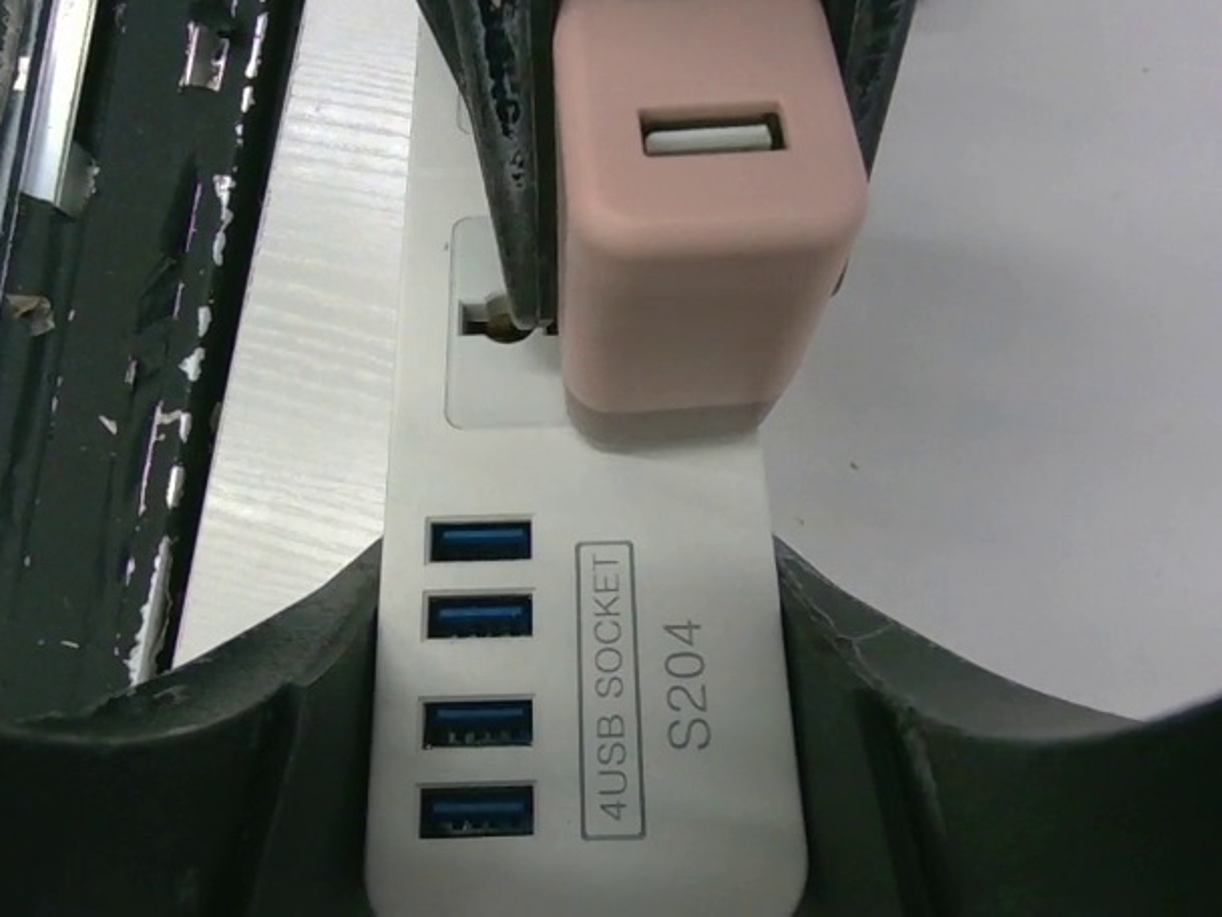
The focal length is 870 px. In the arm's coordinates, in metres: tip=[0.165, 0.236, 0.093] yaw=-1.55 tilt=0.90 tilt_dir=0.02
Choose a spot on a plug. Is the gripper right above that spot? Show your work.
Plug: at (710, 151)
Going straight down, the gripper lands at: (581, 535)
Offset right in the image ≈ 0.013 m
Offset up in the image ≈ 0.041 m
Image right, in the arm's axes = (cos(yaw), sin(yaw)) = (cos(-1.55), sin(-1.55)) = (0.021, -1.000)
Image up, in the arm's axes = (-sin(yaw), cos(yaw)) = (1.000, 0.021)
Move = offset right × image right + offset up × image up = 0.013 × (0.021, -1.000) + 0.041 × (1.000, 0.021) = (0.041, -0.012) m
Goal = tip + move = (0.165, 0.236) + (0.041, -0.012) = (0.206, 0.224) m
Distance to move = √(0.041² + (-0.012)²) = 0.043 m
Lined up (within 0.02 m)? 0.043 ≥ 0.02, so no
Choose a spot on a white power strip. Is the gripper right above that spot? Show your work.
White power strip: at (585, 795)
Going straight down, the gripper lands at: (581, 535)
Offset right in the image ≈ 0.002 m
Offset up in the image ≈ -0.024 m
Image right, in the arm's axes = (cos(yaw), sin(yaw)) = (cos(-1.55), sin(-1.55)) = (0.021, -1.000)
Image up, in the arm's axes = (-sin(yaw), cos(yaw)) = (1.000, 0.021)
Move = offset right × image right + offset up × image up = 0.002 × (0.021, -1.000) + (-0.024) × (1.000, 0.021) = (-0.024, -0.003) m
Goal = tip + move = (0.165, 0.236) + (-0.024, -0.003) = (0.141, 0.233) m
Distance to move = √((-0.024)² + (-0.003)²) = 0.024 m
Lined up (within 0.02 m)? 0.024 ≥ 0.02, so no
